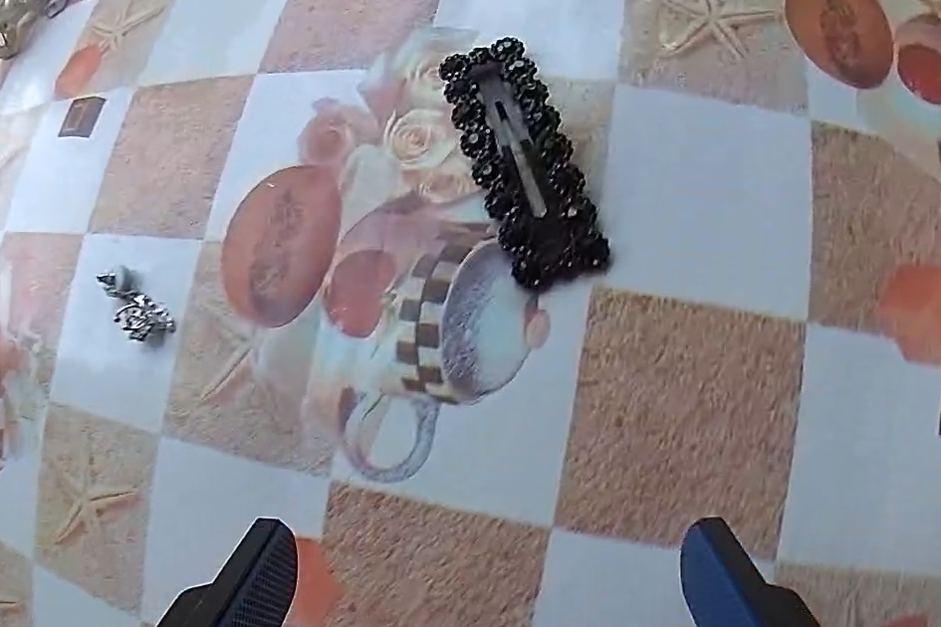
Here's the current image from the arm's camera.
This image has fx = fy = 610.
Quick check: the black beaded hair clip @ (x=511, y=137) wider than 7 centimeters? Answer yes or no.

no

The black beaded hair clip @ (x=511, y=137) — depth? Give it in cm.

approx. 16.6 centimeters

